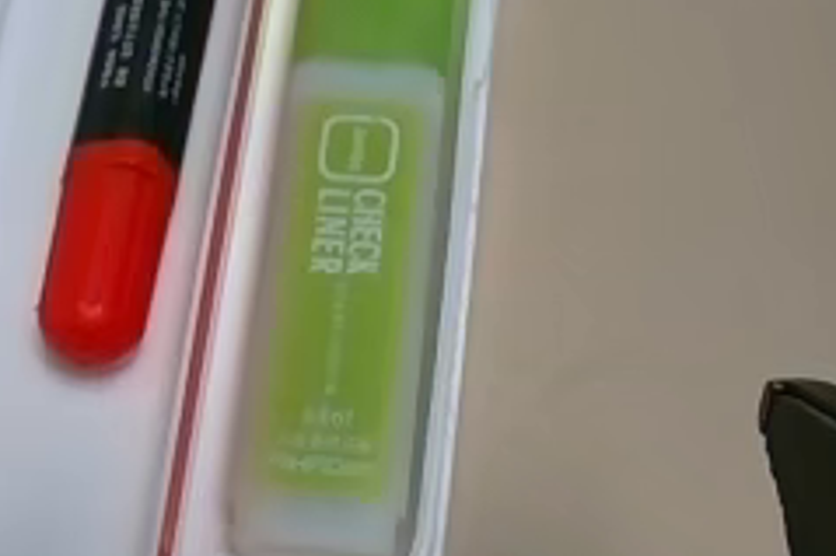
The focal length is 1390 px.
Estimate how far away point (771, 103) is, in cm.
22.4
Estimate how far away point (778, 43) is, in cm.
22.9
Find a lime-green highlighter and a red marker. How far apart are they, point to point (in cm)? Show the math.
Lime-green highlighter: at (351, 271), depth: about 20.1 cm
Red marker: at (117, 201), depth: about 20.5 cm
Difference in the image plane: about 3.6 cm
Depth difference = 20.5 - 20.1 = 0.4 cm
Straight-line distance = sqrt(difference in the image plane^2 + depth difference^2) = sqrt(3.6^2 + 0.4^2) = 3.6 cm
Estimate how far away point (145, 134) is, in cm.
20.9
